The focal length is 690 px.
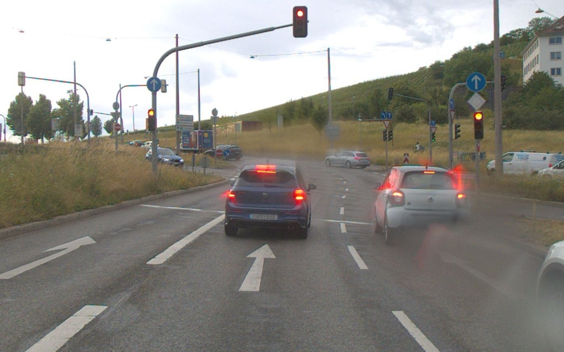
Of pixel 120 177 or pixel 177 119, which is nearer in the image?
pixel 120 177

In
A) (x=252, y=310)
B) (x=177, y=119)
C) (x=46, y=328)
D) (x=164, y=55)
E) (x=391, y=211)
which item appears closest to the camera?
(x=46, y=328)

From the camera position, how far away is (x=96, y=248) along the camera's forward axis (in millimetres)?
11879

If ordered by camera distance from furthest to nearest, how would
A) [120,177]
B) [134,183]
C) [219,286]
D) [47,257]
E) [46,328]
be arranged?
[134,183] > [120,177] > [47,257] > [219,286] > [46,328]

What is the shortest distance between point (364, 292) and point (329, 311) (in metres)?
1.27

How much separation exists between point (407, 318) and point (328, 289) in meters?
1.74

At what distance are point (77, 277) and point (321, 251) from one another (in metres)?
4.65

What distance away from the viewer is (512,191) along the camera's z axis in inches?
1235

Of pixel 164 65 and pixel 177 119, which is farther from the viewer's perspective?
pixel 177 119

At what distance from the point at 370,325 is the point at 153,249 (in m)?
6.08

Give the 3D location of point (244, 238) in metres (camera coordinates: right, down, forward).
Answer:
(-0.78, 1.23, 14.32)

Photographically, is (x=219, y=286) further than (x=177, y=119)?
No

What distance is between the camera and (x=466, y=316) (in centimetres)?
735

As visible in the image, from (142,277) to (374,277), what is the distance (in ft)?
10.4

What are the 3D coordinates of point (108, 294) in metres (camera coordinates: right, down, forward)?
(-1.98, 1.29, 7.84)

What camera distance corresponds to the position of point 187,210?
2045 centimetres

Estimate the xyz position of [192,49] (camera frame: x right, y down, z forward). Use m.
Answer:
(-3.52, -4.72, 26.91)

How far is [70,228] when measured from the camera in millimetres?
14943

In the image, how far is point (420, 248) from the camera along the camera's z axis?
13103mm

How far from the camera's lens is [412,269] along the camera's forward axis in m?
10.4

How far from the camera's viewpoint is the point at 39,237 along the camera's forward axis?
13.1 metres

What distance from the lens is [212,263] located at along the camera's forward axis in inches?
418

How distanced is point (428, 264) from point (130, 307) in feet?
17.8
